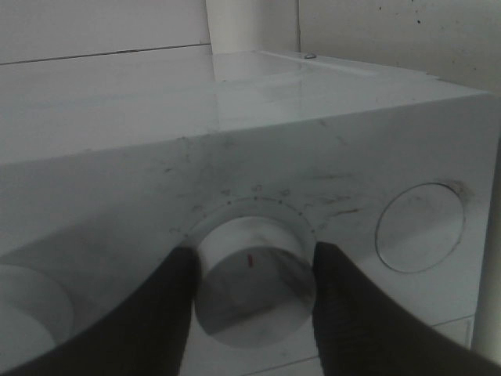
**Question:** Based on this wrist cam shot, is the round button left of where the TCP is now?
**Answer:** no

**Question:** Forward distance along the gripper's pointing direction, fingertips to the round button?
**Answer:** around 2.0 centimetres

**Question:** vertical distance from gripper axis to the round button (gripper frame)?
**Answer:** up: 0.5 centimetres

